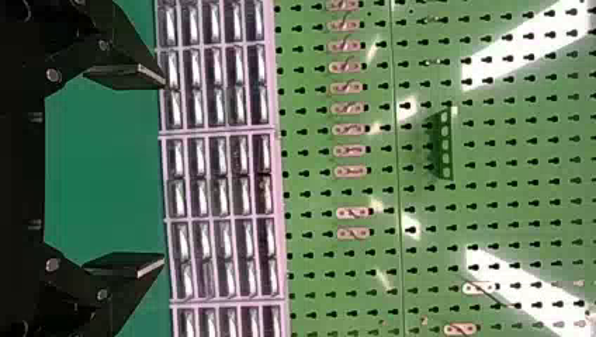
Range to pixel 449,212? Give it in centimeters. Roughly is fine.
About 72 cm
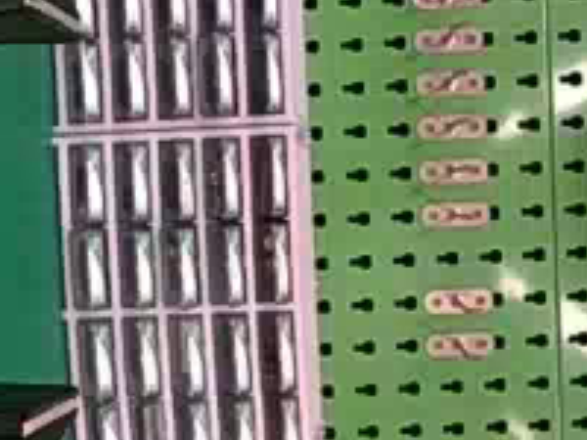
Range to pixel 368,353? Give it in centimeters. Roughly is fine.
About 74 cm
